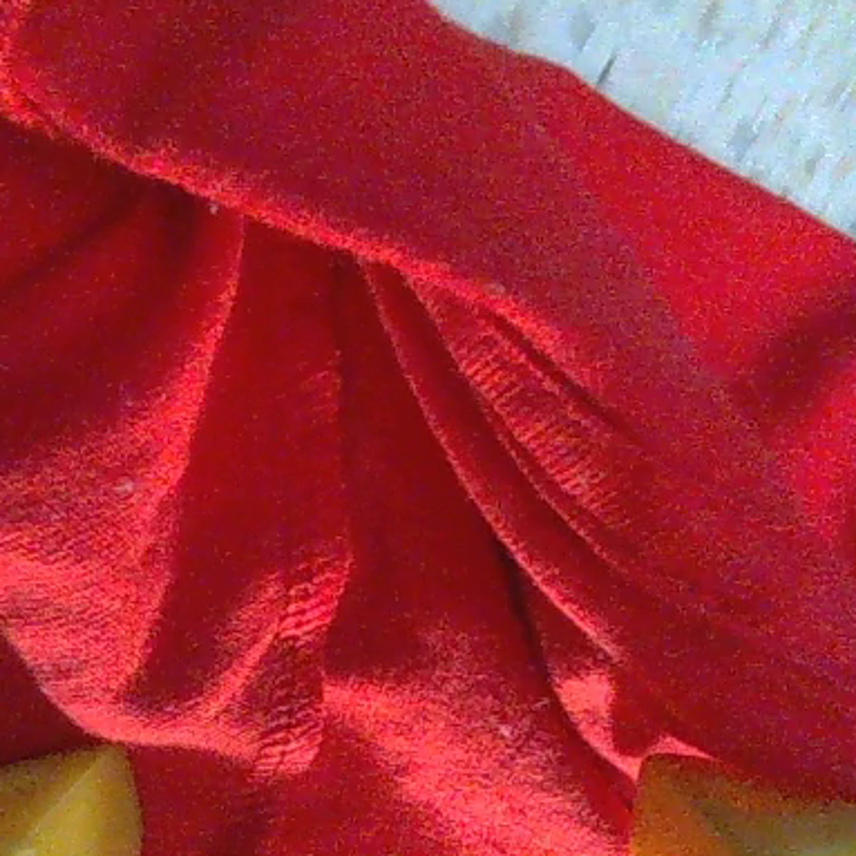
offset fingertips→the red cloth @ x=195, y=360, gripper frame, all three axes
18 mm to the left, 44 mm up and 14 mm forward.
